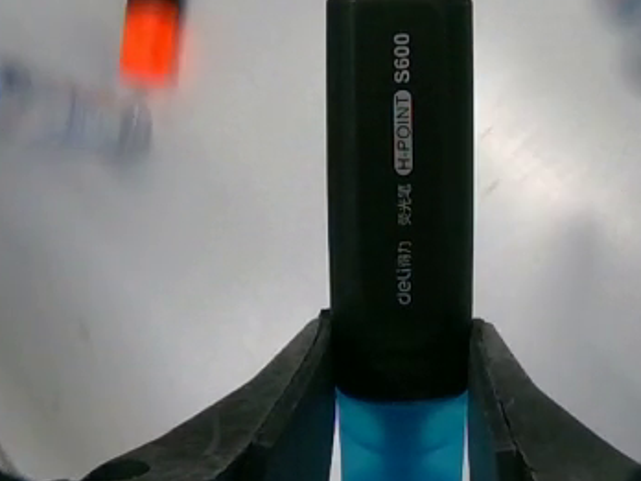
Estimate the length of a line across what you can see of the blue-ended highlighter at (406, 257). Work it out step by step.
True size ≈ 2.5 cm
Endpoints: (331, 258), (472, 257)
Apparent size = √((472 - 331)² + (258 - 257)²) = 141 px
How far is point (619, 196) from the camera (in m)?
0.30
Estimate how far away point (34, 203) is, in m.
0.38
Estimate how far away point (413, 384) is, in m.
0.13
